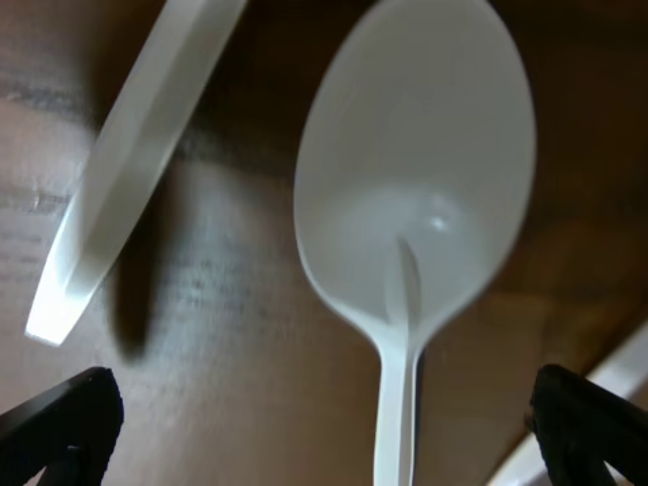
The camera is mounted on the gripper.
Please estimate how far the surface at (x=18, y=290) lies from the surface at (x=486, y=465). Approx. 13.4 centimeters.
The surface at (x=598, y=411) vs the surface at (x=486, y=465): is the first one farther from the camera? No.
What's nearer the camera in this picture, the surface at (x=492, y=428) or the surface at (x=515, y=209)? The surface at (x=515, y=209).
Tell me the distance from the viewpoint to the surface at (x=4, y=346). Approx. 9.8 centimeters.
